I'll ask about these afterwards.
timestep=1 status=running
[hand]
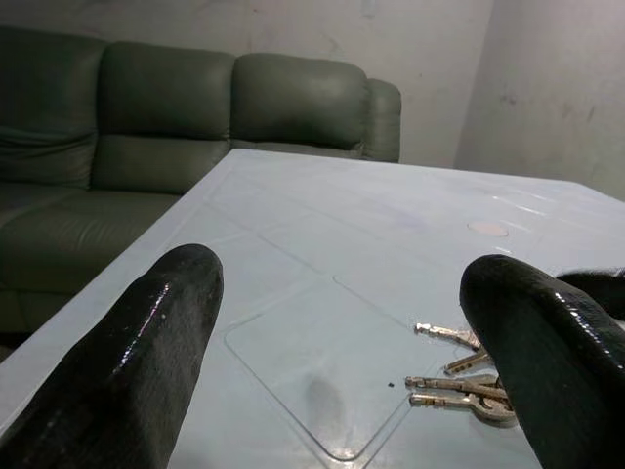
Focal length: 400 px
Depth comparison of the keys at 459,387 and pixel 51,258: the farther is pixel 51,258.
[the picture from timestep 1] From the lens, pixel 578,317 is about 6.8 cm away.
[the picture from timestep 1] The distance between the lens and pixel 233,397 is 19.7 cm.
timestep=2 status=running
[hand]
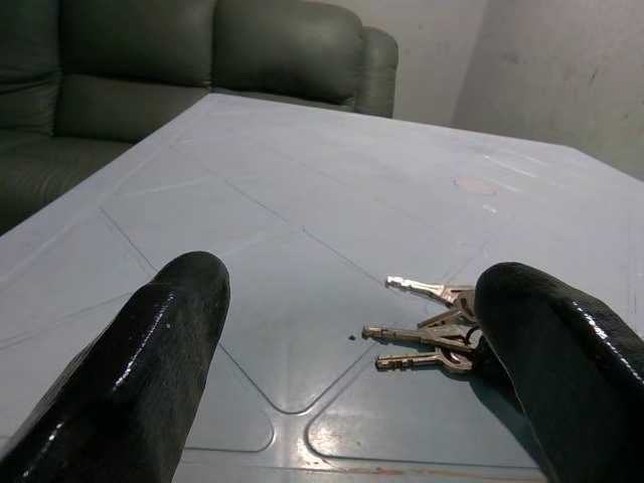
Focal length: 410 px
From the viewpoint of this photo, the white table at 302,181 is 41.0 cm away.
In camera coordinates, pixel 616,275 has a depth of 32.5 cm.
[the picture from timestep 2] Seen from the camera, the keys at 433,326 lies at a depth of 22.0 cm.
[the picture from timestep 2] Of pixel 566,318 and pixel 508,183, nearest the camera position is pixel 566,318.
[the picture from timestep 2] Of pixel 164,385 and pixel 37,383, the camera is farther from pixel 37,383.
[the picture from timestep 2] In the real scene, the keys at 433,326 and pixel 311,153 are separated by 33.8 cm, point to point.
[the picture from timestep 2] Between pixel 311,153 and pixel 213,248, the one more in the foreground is pixel 213,248.
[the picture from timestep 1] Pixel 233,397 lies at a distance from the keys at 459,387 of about 12.2 cm.
